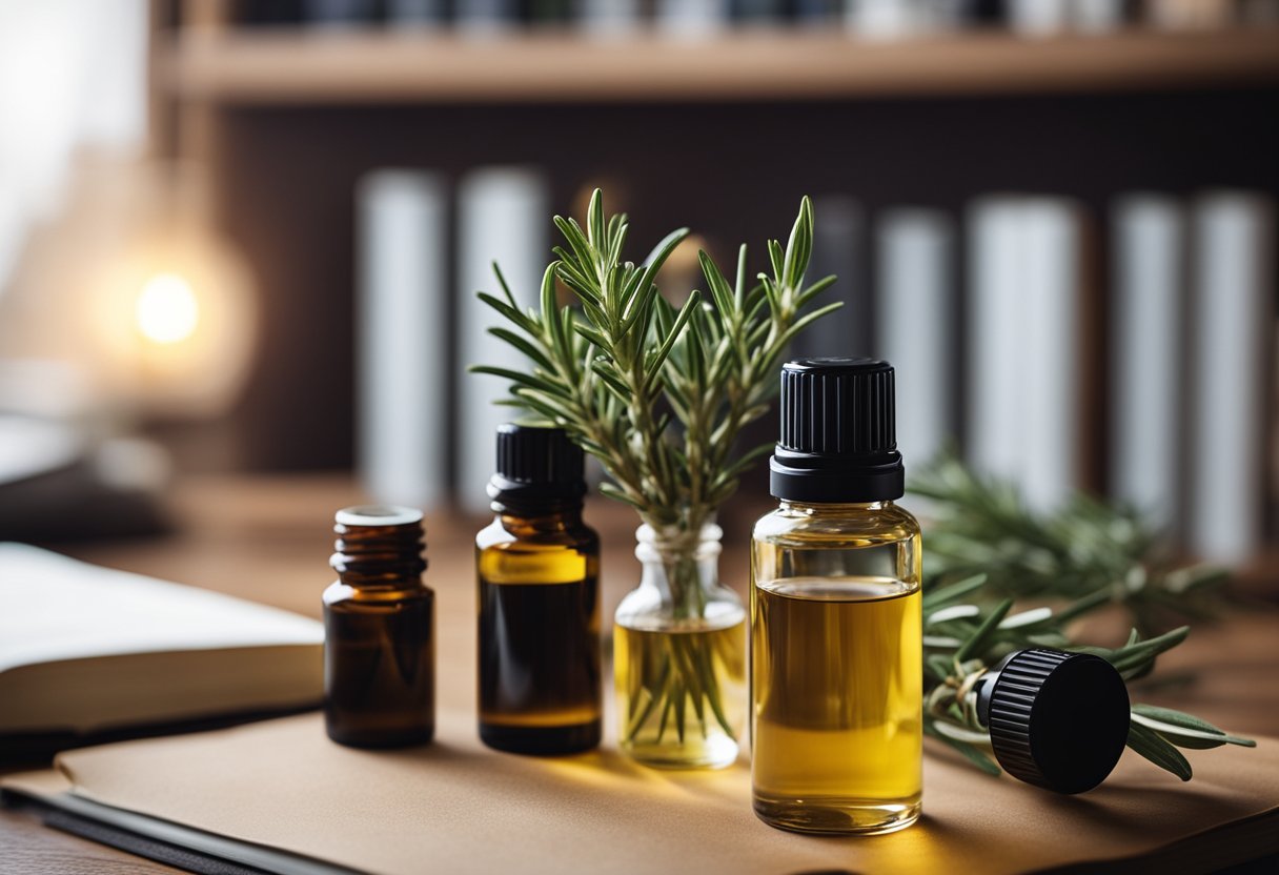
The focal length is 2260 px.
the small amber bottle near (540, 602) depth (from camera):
0.490 metres
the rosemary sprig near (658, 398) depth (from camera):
0.480 metres
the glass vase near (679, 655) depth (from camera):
0.480 metres
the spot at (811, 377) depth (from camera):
0.435 metres
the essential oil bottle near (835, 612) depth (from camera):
0.437 metres
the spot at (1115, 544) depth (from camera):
0.674 metres
